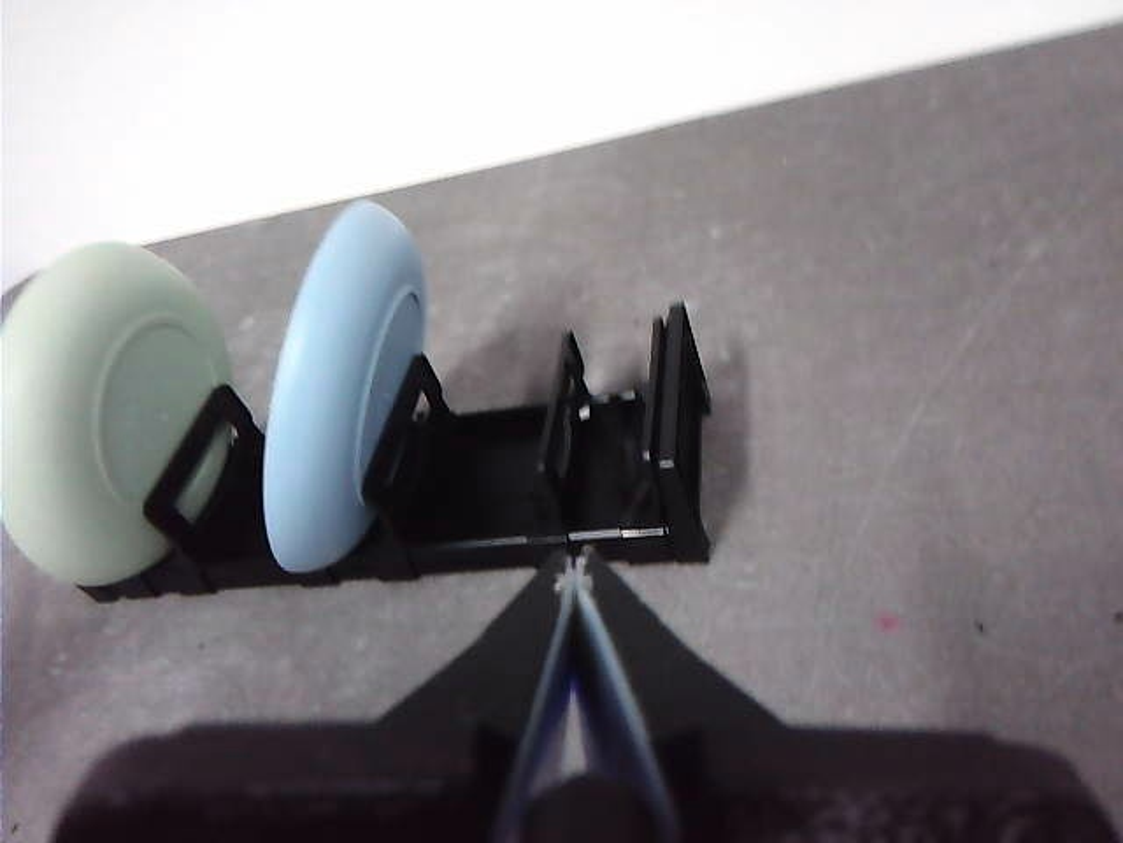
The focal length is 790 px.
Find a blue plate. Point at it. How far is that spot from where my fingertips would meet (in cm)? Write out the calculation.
Where the fingertips would meet: pixel (574, 571), depth ~ 13.4 cm
Blue plate: pixel (346, 387), depth ~ 34.9 cm
Ahead = object depth - fingertip depth = 34.9 - 13.4 = 21.5 cm
Right of the fingertips ~ -10.1 cm
Down from the fingertips ~ -4.0 cm
Total distance = sqrt(ahead**2 + right**2 + down**2) = sqrt(21.5**2 + (-10.1)**2 + (-4.0)**2) = 24.1 cm
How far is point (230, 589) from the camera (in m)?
0.487
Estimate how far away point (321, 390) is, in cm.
33.8
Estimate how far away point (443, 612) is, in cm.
43.1
